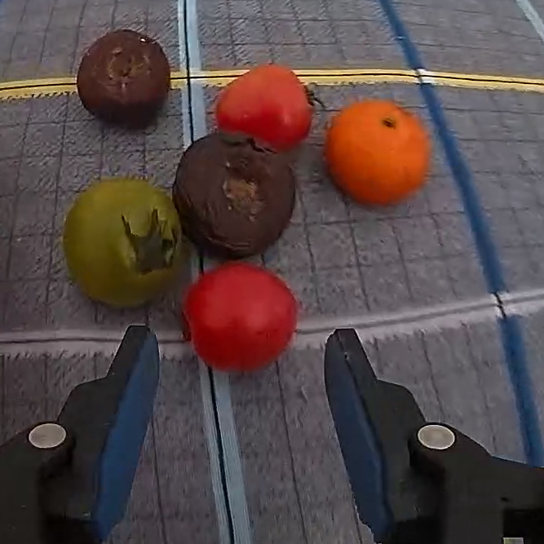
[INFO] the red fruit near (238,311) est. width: 30 millimetres
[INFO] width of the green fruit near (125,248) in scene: 34 millimetres
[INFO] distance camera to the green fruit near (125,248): 132 millimetres
